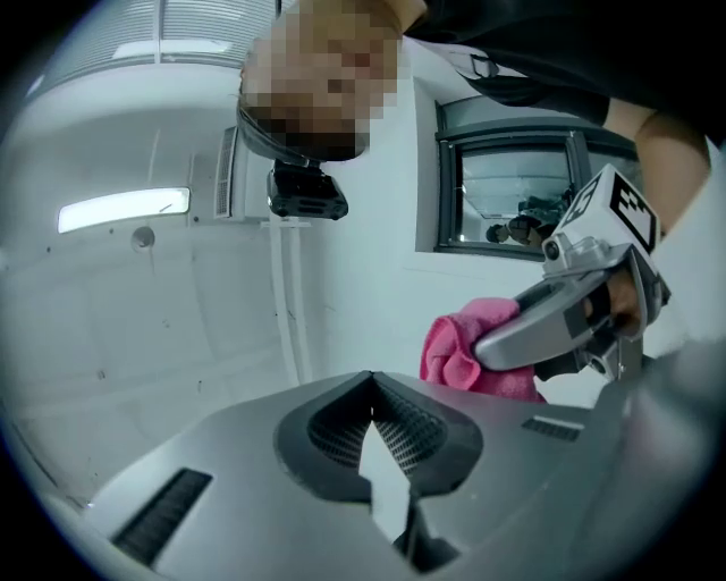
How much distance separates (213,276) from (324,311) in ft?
4.12

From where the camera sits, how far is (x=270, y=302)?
6.302ft

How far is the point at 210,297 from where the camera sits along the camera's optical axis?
4.730ft

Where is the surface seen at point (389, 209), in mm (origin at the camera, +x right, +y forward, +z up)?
(150, 983, 500)

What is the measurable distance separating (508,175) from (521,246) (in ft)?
1.34

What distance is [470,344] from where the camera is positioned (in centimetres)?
10.2

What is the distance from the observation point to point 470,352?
10.1 centimetres

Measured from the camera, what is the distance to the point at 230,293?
1593 millimetres

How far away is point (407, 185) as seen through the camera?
2.802 feet

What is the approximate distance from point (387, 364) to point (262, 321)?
1.56 meters

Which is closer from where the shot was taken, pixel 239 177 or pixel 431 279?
pixel 431 279

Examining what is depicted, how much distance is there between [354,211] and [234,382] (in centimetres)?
234.2

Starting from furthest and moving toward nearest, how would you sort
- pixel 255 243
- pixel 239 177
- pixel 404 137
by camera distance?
pixel 255 243, pixel 239 177, pixel 404 137

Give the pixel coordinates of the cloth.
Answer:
(459, 353)

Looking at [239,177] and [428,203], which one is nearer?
[428,203]

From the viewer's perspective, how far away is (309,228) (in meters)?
1.73

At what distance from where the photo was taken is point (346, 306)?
4.811ft

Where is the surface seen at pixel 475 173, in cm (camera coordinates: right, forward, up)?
(64.6, 78.1, 69.0)
